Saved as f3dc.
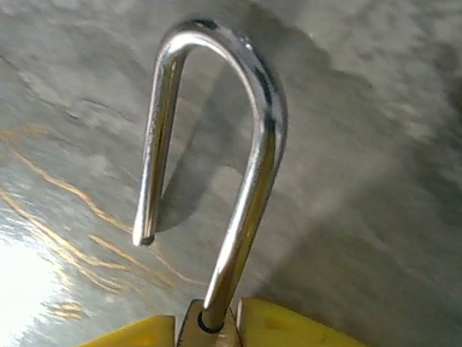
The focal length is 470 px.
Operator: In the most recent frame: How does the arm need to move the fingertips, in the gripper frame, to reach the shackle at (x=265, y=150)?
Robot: 1 cm to the right, 5 cm up and 1 cm back.
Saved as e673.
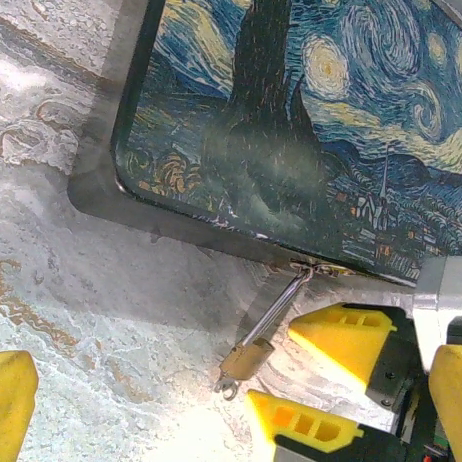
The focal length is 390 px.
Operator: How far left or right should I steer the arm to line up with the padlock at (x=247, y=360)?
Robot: My estimate is 1 cm to the right.
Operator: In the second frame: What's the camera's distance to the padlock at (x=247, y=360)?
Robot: It's about 23 cm away.
